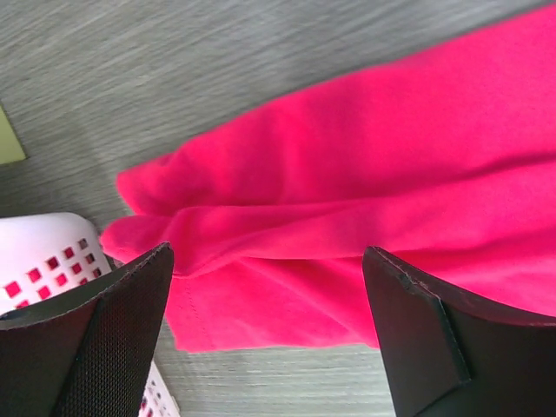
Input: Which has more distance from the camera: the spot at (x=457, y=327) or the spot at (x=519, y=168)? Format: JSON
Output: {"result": "spot at (x=519, y=168)"}
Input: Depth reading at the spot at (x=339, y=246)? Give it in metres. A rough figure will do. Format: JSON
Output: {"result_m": 0.16}
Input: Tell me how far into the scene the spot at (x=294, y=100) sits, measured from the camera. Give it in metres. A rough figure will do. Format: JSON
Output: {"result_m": 0.16}
